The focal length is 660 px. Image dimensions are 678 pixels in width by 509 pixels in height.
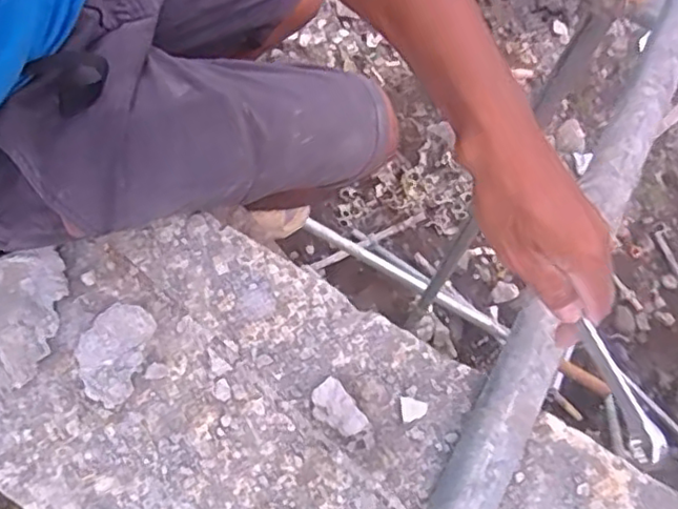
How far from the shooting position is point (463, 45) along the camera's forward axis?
40.3 centimetres

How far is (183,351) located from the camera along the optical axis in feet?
1.87

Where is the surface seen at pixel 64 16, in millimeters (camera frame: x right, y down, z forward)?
(-215, -187, 507)

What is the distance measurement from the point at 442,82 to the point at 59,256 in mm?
377

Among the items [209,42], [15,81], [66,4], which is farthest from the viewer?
[209,42]

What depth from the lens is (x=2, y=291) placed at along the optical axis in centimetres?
55.2

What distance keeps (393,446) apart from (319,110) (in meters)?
0.31

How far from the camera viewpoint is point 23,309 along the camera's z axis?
0.55 m

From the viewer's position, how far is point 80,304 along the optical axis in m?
0.58

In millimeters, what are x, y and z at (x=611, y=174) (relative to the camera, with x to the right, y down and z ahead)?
(255, -75, 627)

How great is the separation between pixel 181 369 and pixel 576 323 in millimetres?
321

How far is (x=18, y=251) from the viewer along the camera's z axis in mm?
565

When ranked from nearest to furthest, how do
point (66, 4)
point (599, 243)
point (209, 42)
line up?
point (599, 243) < point (66, 4) < point (209, 42)

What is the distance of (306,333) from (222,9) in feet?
1.21

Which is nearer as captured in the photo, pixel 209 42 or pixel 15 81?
pixel 15 81

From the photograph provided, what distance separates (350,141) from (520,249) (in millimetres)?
261

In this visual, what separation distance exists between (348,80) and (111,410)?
1.219 ft

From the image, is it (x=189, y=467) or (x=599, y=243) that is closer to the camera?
(x=599, y=243)

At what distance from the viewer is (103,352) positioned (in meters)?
0.54

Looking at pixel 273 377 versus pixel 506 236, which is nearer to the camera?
pixel 506 236

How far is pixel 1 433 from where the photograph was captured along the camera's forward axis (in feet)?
1.75

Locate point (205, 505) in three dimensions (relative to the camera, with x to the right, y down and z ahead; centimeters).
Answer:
(-10.6, 19.9, 51.8)

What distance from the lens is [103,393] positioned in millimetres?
536
